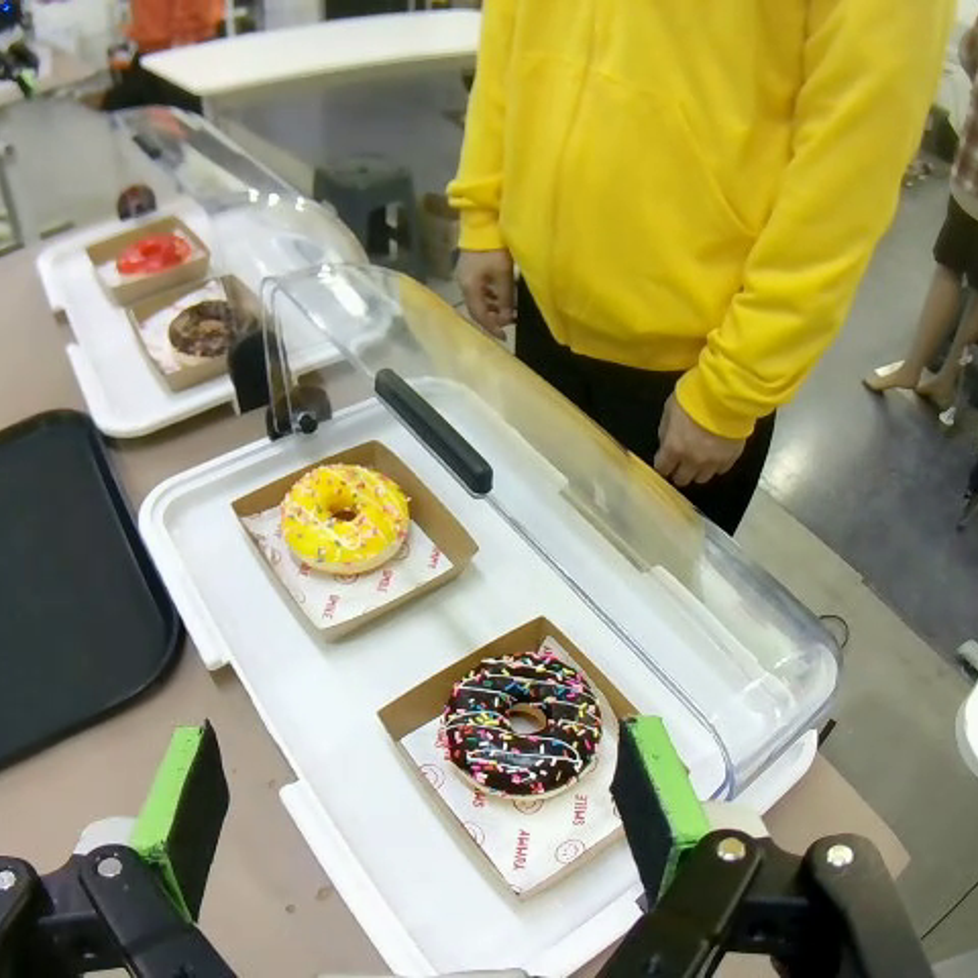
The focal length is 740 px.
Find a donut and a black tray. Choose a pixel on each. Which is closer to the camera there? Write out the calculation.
Donut: pixel (508, 763), depth ~ 40.0 cm
Black tray: pixel (19, 616), depth ~ 48.8 cm
Comparison: 40.0 < 48.8
Closer: donut
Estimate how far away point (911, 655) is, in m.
1.427
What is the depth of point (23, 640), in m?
0.474
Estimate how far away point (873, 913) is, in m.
0.070
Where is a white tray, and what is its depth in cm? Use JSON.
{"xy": [439, 915], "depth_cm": 36.5}
